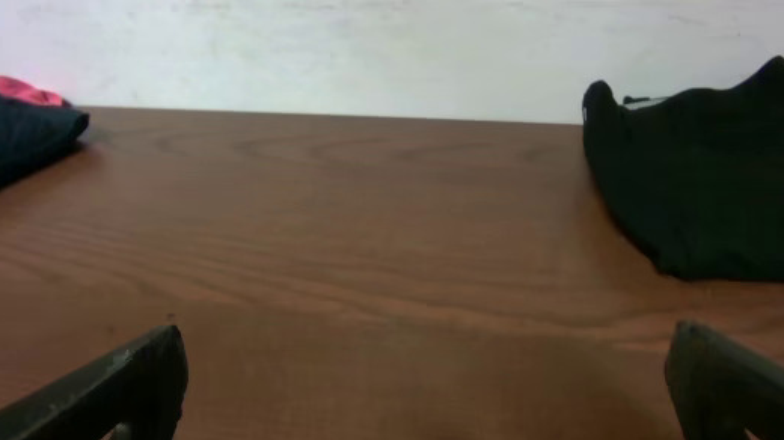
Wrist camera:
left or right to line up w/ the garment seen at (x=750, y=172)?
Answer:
Right.
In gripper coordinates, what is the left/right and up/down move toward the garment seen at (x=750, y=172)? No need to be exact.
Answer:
Right: 28 cm, down: 9 cm.
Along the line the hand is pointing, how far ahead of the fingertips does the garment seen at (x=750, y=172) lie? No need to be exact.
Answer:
31 cm.
